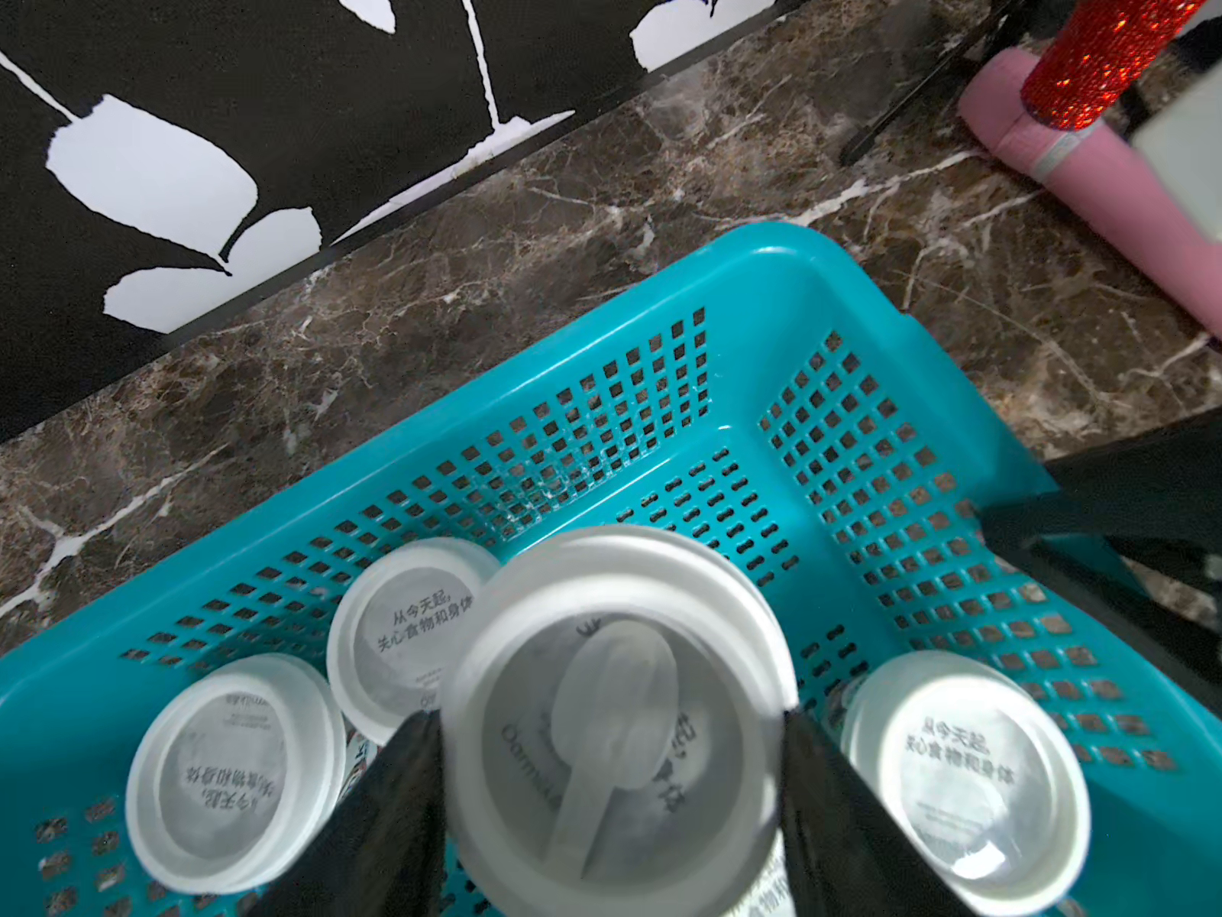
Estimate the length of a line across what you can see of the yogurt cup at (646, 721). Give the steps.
Actual size ~ 5.9 cm
Edge pixels: (443, 721), (782, 721)
Size in pixels = 782 - 443 = 339 px
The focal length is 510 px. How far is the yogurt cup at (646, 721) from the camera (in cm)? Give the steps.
Distance from the camera = focal length * actual size / size in pixels = 510 * 5.9 / 339 = 8.9 cm
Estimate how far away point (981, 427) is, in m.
0.172
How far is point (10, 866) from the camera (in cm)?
15.9
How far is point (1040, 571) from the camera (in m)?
0.159
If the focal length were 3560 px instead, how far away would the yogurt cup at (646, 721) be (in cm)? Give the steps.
Distance from the camera = focal length * actual size / size in pixels = 3560 * 5.9 / 339 = 62.0 cm
